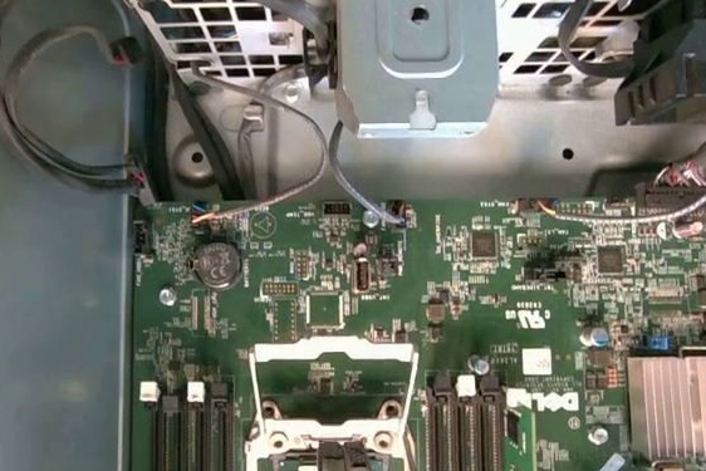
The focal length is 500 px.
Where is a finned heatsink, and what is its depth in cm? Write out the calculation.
Position in the image: (667, 406)
Endpoints: (666, 357), (666, 457)
Apparent size = 457 - 357 = 100 px
True size ~ 4.3 cm
Depth = focal length * true size / apparent size = 500 * 4.3 / 100 = 21.5 cm
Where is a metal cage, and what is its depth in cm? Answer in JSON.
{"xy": [415, 42], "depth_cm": 15.2}
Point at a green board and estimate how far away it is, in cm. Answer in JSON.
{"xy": [481, 278], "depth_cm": 22.9}
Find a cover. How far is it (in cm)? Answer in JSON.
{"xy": [333, 346], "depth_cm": 22.7}
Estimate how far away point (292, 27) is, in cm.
19.6
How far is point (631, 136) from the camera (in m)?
0.246
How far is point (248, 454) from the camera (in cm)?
22.2
